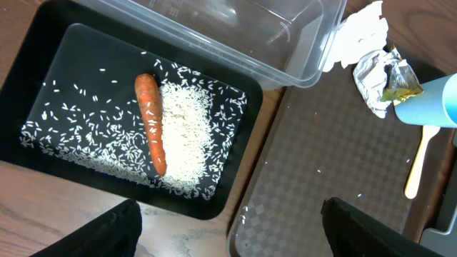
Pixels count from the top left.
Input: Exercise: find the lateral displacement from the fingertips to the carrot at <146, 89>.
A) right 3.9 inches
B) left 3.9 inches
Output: B
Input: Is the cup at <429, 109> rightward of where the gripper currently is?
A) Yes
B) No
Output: A
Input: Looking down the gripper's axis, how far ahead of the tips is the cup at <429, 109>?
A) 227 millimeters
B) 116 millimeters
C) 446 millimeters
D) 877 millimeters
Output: A
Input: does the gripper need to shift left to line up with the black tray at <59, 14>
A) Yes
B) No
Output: A
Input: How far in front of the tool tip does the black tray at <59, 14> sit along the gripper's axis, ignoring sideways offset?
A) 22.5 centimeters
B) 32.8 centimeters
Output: A
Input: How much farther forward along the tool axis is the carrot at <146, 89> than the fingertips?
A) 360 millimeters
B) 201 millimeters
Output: B
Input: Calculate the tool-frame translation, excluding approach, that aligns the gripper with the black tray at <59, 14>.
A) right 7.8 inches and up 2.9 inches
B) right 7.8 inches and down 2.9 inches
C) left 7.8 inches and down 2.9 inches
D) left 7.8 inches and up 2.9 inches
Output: D
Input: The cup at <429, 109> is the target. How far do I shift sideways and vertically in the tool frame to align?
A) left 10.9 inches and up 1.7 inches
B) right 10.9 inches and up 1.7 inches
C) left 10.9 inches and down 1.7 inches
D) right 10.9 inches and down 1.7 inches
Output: D
